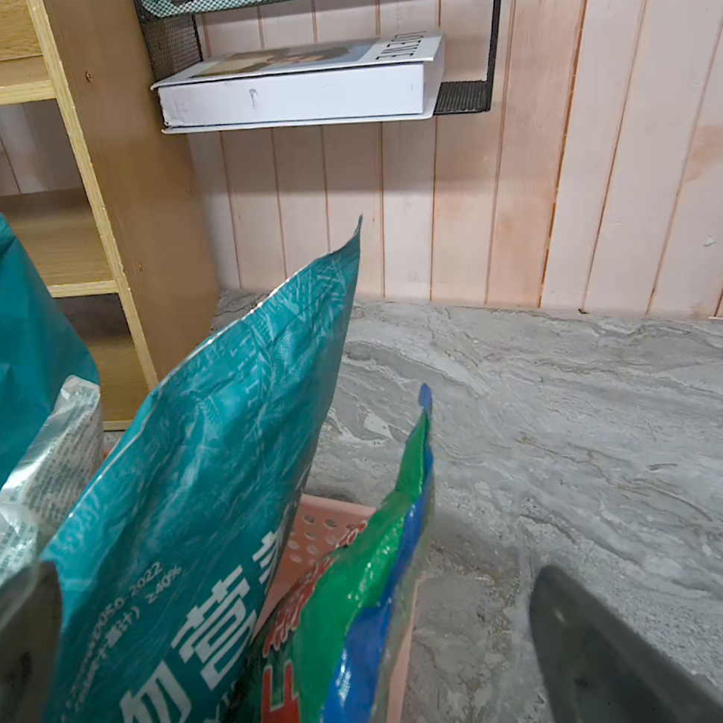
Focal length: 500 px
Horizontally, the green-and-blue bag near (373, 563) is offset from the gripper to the right.
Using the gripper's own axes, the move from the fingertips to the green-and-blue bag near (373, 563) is 2.2 cm right, 3.7 cm down and 3.5 cm forward.
